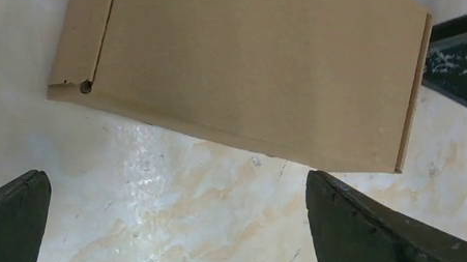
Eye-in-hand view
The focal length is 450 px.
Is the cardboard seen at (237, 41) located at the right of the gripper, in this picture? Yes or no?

Yes.

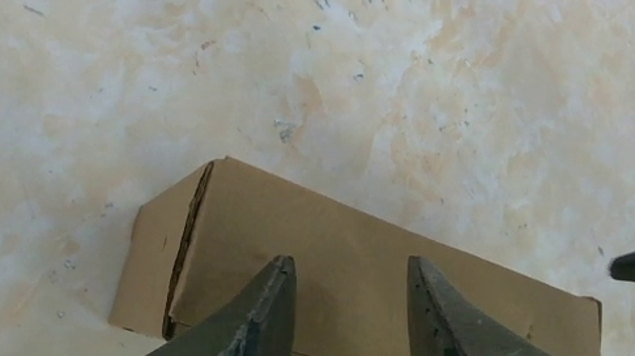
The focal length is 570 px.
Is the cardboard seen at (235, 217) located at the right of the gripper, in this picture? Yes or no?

No.

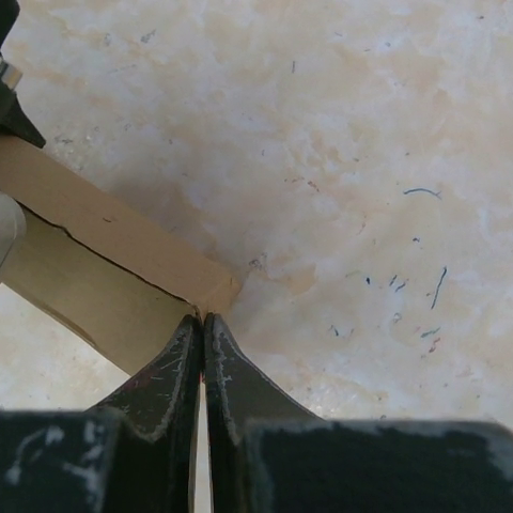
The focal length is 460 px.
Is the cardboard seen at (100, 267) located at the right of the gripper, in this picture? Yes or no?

No.

